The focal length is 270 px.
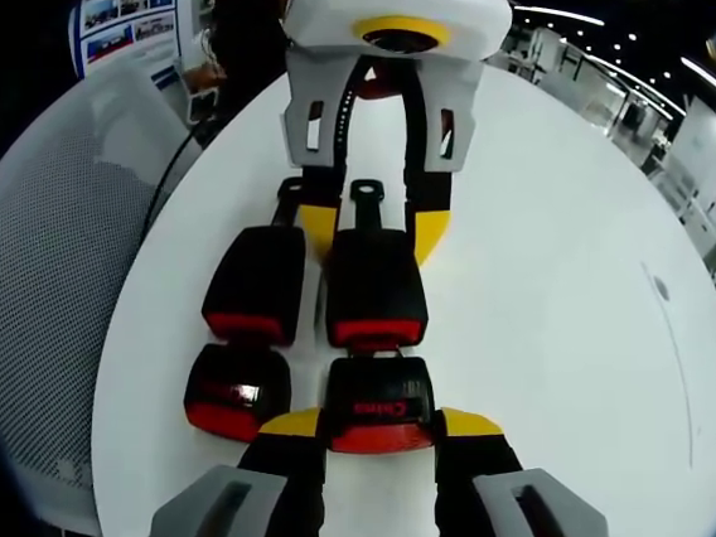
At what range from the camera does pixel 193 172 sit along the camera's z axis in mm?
258

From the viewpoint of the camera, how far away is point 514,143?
1.117 ft

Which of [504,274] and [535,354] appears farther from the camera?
[504,274]

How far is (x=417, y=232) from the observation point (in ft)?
0.527

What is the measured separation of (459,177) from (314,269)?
185 mm

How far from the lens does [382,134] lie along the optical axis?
308mm

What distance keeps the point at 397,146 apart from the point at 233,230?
0.668ft

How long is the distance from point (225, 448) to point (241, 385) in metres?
0.049

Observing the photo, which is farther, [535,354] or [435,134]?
[535,354]

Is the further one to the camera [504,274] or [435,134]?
[504,274]

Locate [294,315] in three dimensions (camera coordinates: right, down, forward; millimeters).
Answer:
(-34, 25, 139)

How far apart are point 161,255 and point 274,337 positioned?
14.4 cm

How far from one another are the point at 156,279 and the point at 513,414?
273mm

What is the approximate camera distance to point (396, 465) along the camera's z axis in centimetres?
11.0

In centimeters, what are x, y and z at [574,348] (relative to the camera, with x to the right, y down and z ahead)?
(16.3, 5.9, 14.7)

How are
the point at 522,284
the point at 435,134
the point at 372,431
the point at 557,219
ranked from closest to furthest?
the point at 372,431, the point at 435,134, the point at 522,284, the point at 557,219

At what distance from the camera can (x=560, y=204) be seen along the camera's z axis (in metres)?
0.252

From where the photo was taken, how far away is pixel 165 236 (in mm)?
198

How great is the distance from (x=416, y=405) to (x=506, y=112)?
601 millimetres

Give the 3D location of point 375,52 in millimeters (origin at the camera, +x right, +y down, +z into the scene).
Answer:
(6, -96, 90)

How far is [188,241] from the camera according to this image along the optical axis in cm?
19.5

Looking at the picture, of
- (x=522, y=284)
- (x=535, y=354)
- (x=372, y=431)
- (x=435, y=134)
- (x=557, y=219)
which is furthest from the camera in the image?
(x=557, y=219)

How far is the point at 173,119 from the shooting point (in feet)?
0.783
